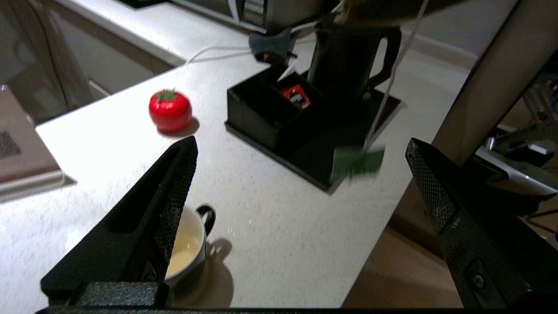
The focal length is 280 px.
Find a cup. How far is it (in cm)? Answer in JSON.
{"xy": [186, 265], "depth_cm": 28.3}
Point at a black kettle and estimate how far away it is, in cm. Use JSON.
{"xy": [347, 45], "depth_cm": 50.6}
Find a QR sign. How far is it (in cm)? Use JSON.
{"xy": [10, 149], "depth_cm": 39.0}
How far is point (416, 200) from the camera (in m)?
1.24
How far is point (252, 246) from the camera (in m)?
0.41
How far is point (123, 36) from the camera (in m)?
0.86
